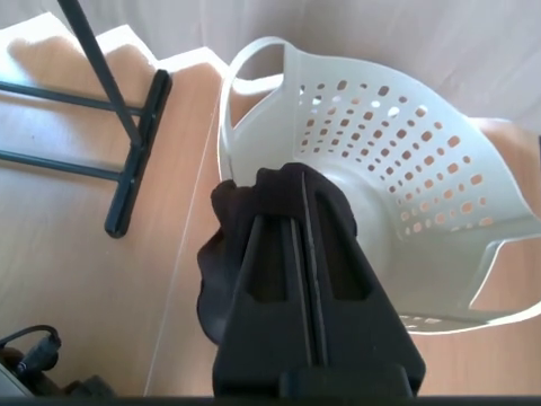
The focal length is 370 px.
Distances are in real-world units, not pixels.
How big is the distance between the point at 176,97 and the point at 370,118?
1.566 feet

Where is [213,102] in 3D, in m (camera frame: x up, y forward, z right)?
(0.246, 0.894, -0.137)

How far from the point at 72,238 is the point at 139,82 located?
40.5cm

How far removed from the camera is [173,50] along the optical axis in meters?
0.882

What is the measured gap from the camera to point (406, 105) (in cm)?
60.6

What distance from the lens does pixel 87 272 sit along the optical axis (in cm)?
73.8

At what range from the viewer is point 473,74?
0.793 meters

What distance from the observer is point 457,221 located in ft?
2.025

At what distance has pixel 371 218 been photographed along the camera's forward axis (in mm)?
807

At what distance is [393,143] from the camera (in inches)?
27.17

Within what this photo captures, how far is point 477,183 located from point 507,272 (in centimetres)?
35.3

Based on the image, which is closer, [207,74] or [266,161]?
[266,161]

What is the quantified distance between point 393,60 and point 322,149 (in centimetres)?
25.5

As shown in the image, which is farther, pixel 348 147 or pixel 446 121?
pixel 348 147

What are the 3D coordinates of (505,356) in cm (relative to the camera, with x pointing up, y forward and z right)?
(-32.5, 76.6, 49.8)

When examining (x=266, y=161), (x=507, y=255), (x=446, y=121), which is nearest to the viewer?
(x=446, y=121)

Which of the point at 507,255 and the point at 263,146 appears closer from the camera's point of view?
the point at 263,146

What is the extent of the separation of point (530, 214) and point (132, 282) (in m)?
0.691

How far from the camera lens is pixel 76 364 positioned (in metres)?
0.689

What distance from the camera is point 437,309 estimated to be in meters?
0.542

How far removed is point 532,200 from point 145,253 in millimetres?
903

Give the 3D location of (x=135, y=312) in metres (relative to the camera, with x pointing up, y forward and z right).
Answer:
(-0.219, 0.724, -0.267)

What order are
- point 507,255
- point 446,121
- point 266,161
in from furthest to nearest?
point 507,255 → point 266,161 → point 446,121
